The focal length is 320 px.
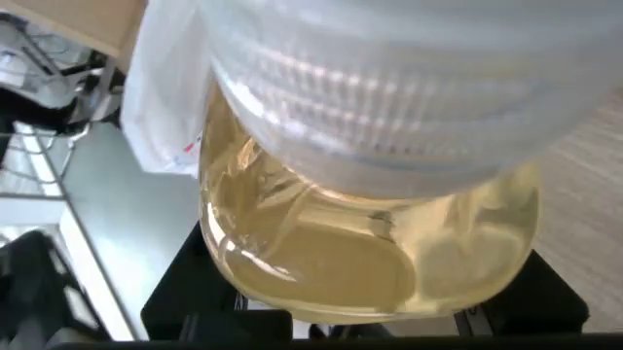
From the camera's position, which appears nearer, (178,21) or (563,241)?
(563,241)

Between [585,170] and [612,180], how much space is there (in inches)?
0.57

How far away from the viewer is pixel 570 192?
21.1 cm

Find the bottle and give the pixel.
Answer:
(369,243)

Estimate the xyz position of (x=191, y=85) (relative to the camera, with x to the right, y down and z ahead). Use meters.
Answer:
(-0.170, -0.126, 0.452)

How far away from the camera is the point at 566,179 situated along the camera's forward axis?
0.213m

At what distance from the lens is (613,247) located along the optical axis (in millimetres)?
196

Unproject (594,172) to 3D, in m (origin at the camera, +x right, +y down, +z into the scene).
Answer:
(0.186, 0.000, 0.206)

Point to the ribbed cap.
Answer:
[409, 87]

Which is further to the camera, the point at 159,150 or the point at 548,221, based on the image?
the point at 159,150

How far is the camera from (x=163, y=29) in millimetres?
401

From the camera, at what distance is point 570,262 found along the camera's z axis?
0.206m

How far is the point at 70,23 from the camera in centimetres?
60.3

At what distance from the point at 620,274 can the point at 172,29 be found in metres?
0.492

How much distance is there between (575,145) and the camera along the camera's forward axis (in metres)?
0.213

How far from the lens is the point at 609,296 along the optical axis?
19.4 cm

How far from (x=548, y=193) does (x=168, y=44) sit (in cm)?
43.9

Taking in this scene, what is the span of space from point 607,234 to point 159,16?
1.584ft
